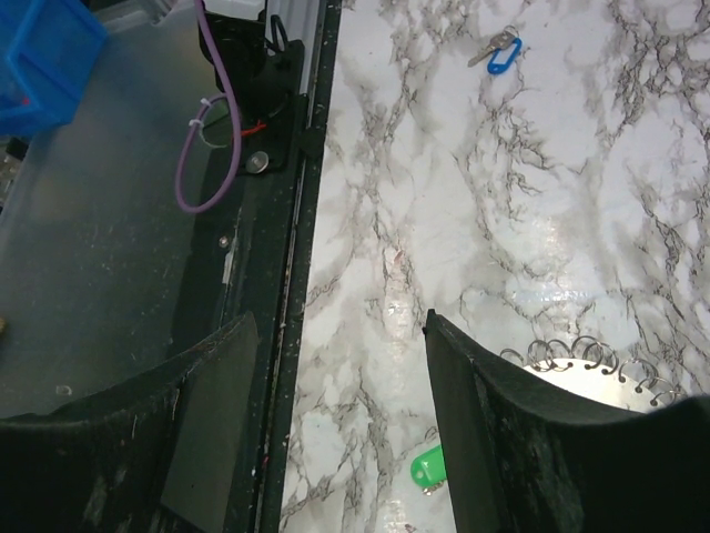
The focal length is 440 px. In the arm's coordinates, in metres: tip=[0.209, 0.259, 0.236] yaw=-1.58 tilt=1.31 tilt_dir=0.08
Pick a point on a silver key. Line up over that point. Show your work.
Silver key: pixel (499, 41)
Going straight down, the gripper lands at: (440, 405)
Error right in the image ~ 0.096 m
Error up in the image ~ 0.363 m
Image right, in the arm's axes = (cos(yaw), sin(yaw)) = (cos(-1.58), sin(-1.58)) = (-0.009, -1.000)
Image up, in the arm's axes = (-sin(yaw), cos(yaw)) = (1.000, -0.009)
Move = error right * image right + error up * image up = 0.096 * (-0.009, -1.000) + 0.363 * (1.000, -0.009) = (0.362, -0.099) m
New position = tip + move = (0.209, 0.259) + (0.362, -0.099) = (0.571, 0.160) m
Distance to move = sqrt(0.362**2 + (-0.099)**2) = 0.375 m
Lined up to begin with (within 0.02 m)? 0.375 >= 0.02, so no
